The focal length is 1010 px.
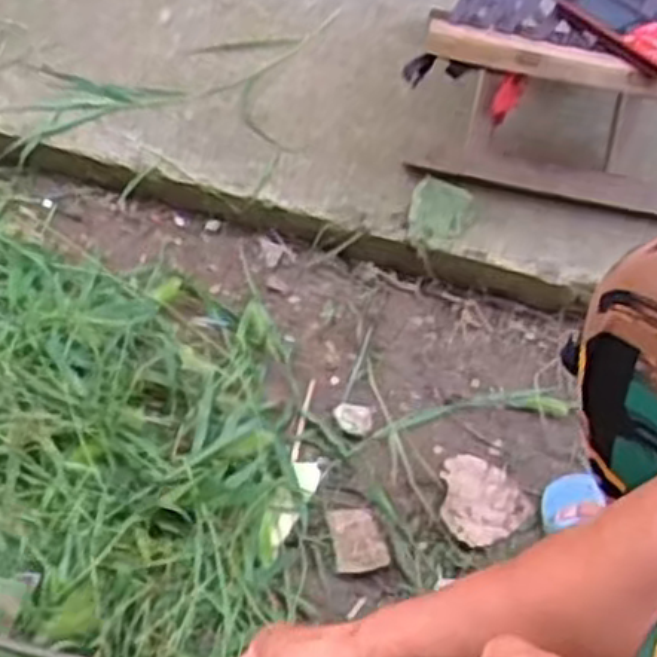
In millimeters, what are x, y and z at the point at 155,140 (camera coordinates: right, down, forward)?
(-176, -191, 1030)

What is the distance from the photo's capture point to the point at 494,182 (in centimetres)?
99.9

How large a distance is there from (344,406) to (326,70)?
0.407m

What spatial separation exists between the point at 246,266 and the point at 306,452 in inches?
8.28

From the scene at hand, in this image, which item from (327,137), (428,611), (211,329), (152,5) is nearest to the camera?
(428,611)

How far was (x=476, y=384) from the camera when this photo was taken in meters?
0.923

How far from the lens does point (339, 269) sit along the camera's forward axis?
99.1cm

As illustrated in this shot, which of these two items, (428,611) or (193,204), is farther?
(193,204)

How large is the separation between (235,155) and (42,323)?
0.864 ft

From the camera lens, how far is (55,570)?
0.772m

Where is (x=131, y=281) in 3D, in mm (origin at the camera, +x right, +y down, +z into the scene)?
(-185, -44, 958)

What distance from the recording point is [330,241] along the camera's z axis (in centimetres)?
98.9

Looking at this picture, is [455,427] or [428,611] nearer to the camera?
[428,611]

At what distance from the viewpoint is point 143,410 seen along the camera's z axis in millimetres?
884

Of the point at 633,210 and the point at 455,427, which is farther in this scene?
the point at 633,210

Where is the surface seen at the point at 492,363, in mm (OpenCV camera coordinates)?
(153, 32, 939)

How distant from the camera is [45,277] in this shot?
95.6 cm

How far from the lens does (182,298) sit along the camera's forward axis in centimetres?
95.8

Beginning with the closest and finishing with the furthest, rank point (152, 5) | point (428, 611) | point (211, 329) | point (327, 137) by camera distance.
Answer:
point (428, 611) < point (211, 329) < point (327, 137) < point (152, 5)

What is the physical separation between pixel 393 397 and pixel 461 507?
119mm

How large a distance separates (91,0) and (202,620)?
2.385 ft

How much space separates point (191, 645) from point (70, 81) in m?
0.607

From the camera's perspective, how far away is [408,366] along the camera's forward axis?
0.934 m
